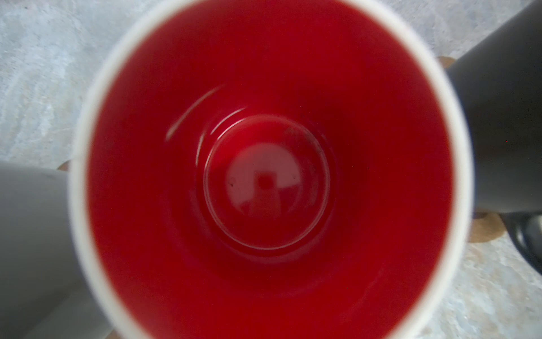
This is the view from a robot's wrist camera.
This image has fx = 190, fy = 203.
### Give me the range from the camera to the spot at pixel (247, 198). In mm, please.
116 mm.

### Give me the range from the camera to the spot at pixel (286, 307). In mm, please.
62 mm.

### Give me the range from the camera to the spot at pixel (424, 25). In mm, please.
144 mm.

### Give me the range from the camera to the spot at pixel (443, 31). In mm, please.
143 mm.

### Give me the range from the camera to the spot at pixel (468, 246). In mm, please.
124 mm.

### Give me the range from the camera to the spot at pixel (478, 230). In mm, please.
119 mm.

